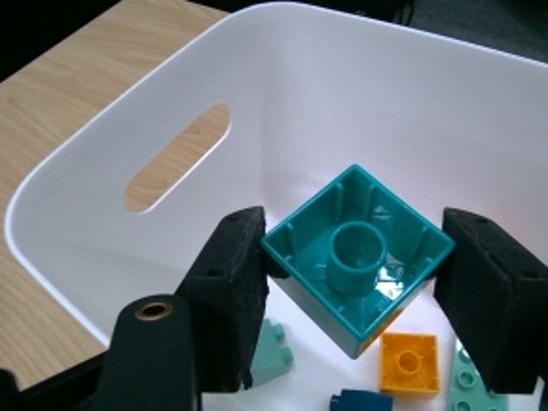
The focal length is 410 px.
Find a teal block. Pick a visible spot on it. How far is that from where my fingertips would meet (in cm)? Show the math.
Where the fingertips would meet: pixel (352, 251), depth: about 11.2 cm
Teal block: pixel (272, 364), depth: about 23.7 cm
Forward = object depth - fingertip depth = 23.7 - 11.2 = 12.5 cm
Right of the fingertips: about -3.6 cm
Down from the fingertips: about 7.3 cm
Straight-line distance = sqrt(forward^2 + right^2 + down^2) = sqrt(12.5^2 + (-3.6)^2 + 7.3^2) = 14.9 cm
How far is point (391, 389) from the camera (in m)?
0.220
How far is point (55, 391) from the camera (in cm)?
6.4
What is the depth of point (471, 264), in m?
0.086
